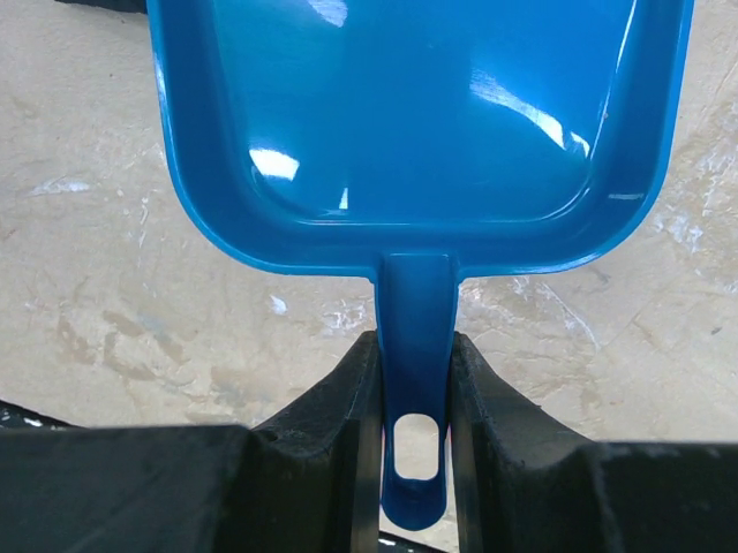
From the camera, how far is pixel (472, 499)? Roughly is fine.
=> Around 9 centimetres.
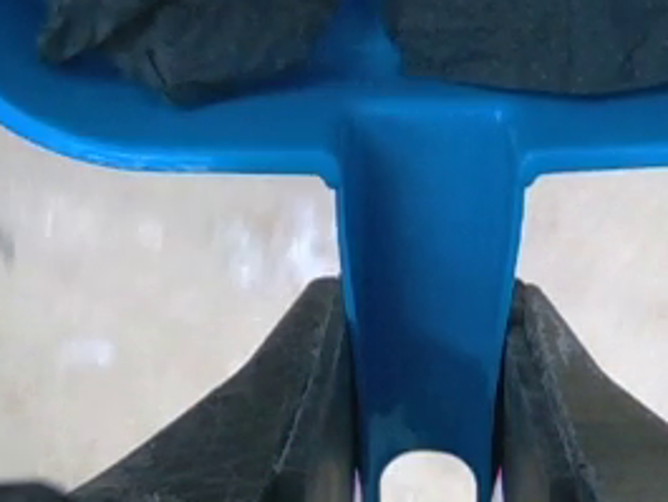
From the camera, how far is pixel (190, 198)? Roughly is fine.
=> Around 42 centimetres.
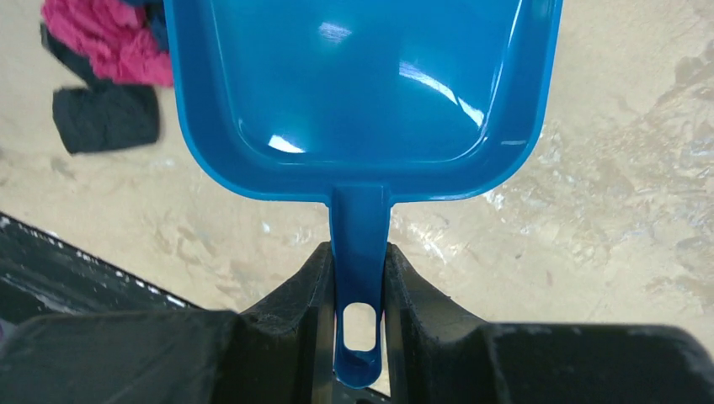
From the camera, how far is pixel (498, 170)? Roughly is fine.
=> Around 12 centimetres.
